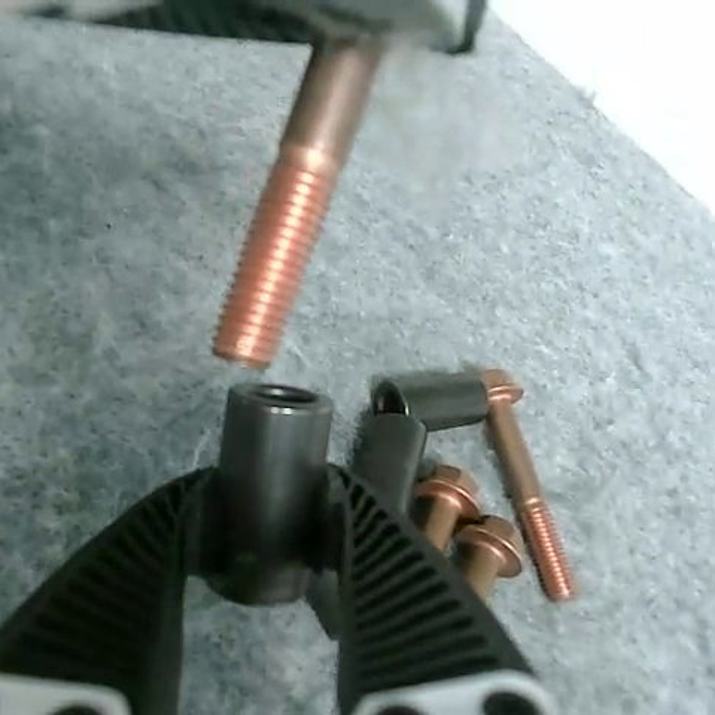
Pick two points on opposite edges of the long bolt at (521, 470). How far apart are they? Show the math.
Actual size ≈ 7.6 cm
Edges: (494, 370), (557, 601)
Apparent size = √((557 - 494)² + (601 - 370)²) = 239 px
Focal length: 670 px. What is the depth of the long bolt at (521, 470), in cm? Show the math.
Depth = focal length · actual size / apparent size = 670 · 7.6 / 239 = 21.3 cm
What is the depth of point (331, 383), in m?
0.219
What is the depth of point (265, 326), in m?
0.101
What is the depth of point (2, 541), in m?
0.157
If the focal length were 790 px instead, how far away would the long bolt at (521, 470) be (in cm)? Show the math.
Depth = focal length · actual size / apparent size = 790 · 7.6 / 239 = 25.1 cm
